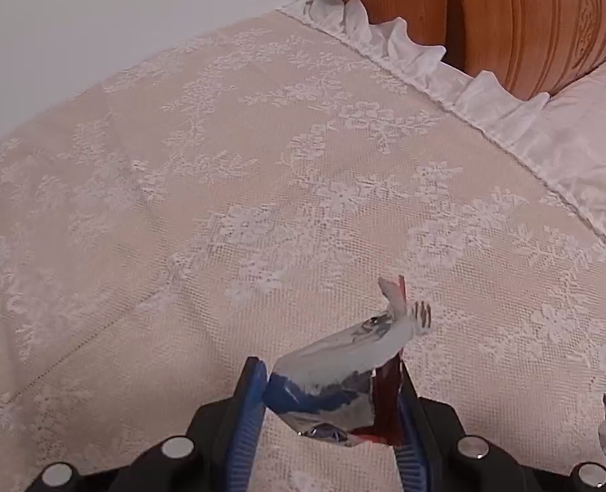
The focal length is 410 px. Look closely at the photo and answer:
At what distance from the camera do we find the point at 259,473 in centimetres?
19.0

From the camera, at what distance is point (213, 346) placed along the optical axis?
0.233 meters

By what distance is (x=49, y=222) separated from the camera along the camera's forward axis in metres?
0.290

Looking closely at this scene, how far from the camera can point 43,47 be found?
1.074 ft

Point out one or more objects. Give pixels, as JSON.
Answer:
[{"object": "lace cover", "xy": [197, 217]}]

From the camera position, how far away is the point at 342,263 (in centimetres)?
26.3

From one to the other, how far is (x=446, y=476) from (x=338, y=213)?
0.765ft

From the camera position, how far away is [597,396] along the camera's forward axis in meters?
0.200

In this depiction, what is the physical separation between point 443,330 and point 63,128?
1.304 feet

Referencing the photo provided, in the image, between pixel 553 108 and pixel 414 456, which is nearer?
pixel 414 456

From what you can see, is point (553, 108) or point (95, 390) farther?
point (553, 108)

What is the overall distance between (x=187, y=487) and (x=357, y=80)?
393 millimetres

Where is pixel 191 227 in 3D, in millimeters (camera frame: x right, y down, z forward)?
(-80, -14, 283)

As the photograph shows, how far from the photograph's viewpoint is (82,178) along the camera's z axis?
1.035 feet

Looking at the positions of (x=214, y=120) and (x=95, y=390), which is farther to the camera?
(x=214, y=120)

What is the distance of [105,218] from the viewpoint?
0.952ft

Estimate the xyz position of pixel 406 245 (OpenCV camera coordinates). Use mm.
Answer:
(70, -1, 271)

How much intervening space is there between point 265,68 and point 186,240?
0.222m
